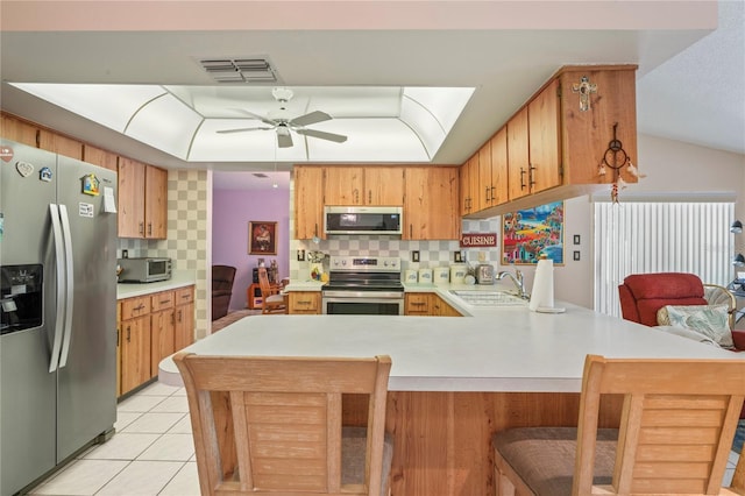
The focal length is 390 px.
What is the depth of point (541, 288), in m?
2.254
